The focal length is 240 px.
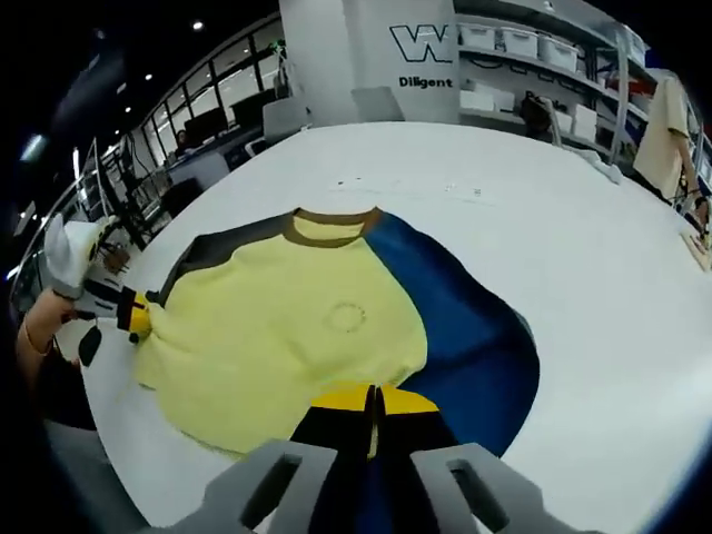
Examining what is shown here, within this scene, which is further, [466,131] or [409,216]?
[466,131]

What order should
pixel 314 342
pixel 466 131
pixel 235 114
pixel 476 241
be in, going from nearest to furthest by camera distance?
pixel 314 342, pixel 476 241, pixel 466 131, pixel 235 114

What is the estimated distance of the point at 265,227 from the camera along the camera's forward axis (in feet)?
1.011

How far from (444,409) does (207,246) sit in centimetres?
36.3

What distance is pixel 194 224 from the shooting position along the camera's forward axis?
394 mm

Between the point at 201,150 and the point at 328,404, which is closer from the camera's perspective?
the point at 328,404

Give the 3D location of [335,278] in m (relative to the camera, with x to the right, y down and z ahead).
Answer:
(-0.034, 0.000, 0.226)

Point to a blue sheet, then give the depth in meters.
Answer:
(456, 323), 0.172 meters

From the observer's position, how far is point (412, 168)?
402mm

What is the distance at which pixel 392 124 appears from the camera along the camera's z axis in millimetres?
729

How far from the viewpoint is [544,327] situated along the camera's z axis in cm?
16.4

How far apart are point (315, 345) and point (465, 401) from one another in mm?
121

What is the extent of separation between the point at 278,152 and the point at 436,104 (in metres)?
2.016

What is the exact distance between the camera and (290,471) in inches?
1.94

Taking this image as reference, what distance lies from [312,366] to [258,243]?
0.196m

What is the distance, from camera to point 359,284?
0.712 ft

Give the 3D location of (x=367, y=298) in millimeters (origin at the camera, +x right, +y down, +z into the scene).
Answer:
(-2, 17, 204)

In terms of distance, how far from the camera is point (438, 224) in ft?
0.900
